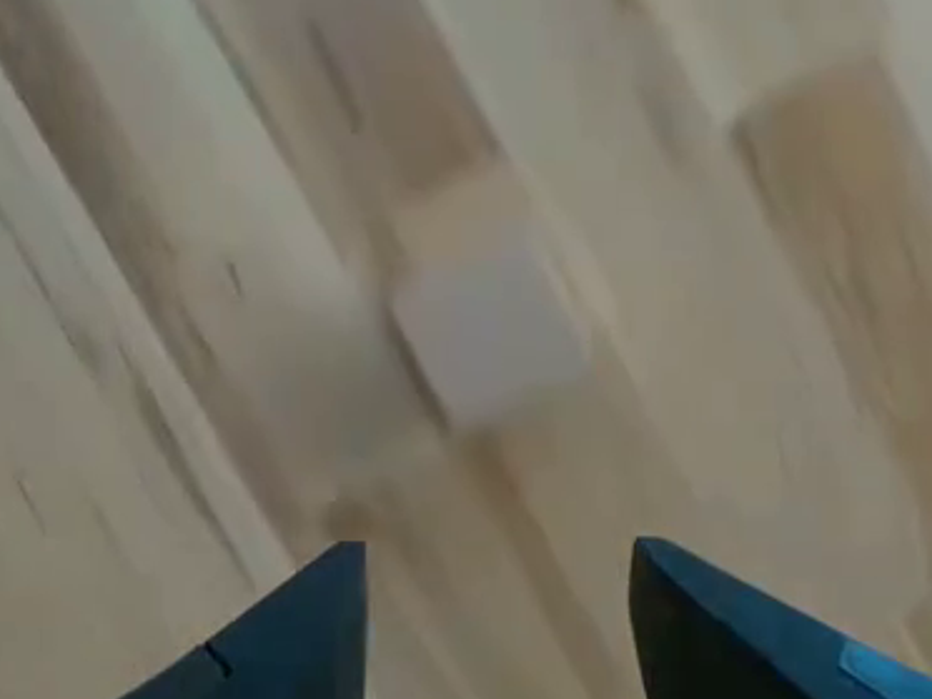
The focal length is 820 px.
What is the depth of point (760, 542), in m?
0.19
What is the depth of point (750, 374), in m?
0.19
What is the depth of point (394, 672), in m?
0.19
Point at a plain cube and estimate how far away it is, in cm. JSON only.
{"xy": [484, 336], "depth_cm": 18.6}
